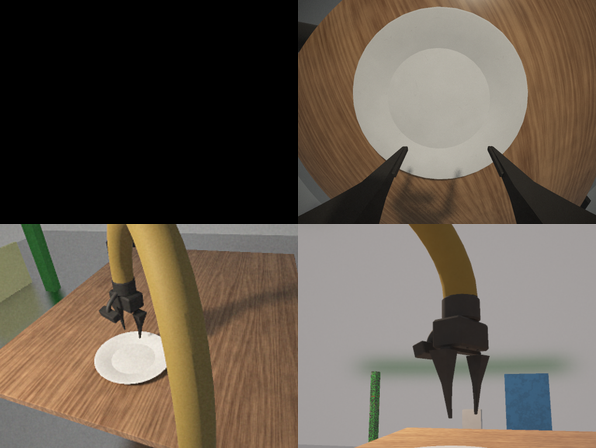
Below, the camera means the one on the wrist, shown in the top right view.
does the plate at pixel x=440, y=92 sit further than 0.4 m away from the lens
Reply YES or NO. NO.
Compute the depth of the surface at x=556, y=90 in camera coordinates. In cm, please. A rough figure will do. 18
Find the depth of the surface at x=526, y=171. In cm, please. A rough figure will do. 24
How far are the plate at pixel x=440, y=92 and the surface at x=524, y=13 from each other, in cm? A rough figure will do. 19
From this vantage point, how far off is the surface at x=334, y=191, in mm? 278
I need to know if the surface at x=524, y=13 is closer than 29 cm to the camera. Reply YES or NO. YES.
